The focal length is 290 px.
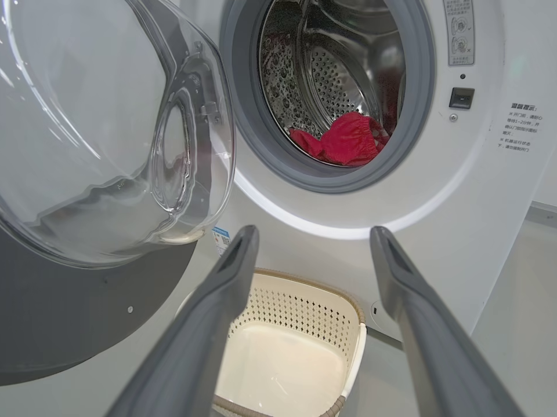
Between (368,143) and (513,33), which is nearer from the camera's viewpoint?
(513,33)

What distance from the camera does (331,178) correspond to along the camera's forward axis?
42.9 centimetres

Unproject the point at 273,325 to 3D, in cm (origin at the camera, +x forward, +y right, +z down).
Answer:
(57.7, -0.9, 23.5)

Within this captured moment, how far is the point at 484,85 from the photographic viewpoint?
0.842 feet

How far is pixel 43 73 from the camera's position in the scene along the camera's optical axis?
7.00 inches

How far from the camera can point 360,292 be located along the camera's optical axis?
496 mm

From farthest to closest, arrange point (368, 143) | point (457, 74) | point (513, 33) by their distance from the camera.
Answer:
point (368, 143) > point (457, 74) > point (513, 33)

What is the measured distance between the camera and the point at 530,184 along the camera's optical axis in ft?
0.857

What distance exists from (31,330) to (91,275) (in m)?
0.057

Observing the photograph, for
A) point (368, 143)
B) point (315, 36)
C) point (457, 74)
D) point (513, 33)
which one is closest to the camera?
point (513, 33)

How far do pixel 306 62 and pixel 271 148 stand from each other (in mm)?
343

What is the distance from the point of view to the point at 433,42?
0.268 m

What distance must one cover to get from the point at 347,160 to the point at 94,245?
358 millimetres

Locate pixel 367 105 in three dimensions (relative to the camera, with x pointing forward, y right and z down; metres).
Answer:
(0.686, 0.220, -0.255)

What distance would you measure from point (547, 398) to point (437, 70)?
556mm

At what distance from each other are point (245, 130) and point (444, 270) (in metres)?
0.374

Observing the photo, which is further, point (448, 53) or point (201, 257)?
point (201, 257)

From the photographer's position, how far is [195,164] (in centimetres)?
30.3

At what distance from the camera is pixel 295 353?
53.4 cm

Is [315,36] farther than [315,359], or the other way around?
[315,36]

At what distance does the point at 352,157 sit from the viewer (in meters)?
0.454

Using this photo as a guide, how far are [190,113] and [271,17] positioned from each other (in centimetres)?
28.6

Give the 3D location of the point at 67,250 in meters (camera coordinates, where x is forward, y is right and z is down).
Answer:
(0.223, -0.158, 0.032)
